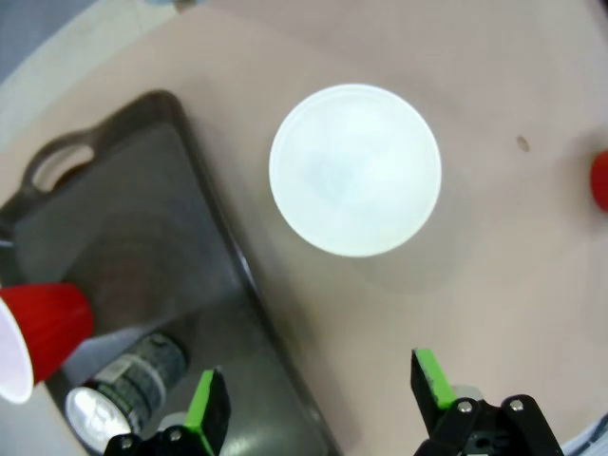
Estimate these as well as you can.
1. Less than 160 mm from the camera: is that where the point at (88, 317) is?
No.
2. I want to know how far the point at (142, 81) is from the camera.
255 mm.
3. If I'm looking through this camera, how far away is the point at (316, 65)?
261 mm.
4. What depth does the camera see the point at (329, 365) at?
287 mm.
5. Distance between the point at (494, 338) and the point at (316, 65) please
303 mm.
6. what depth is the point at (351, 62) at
262 mm.
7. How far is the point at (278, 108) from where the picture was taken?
264 mm.
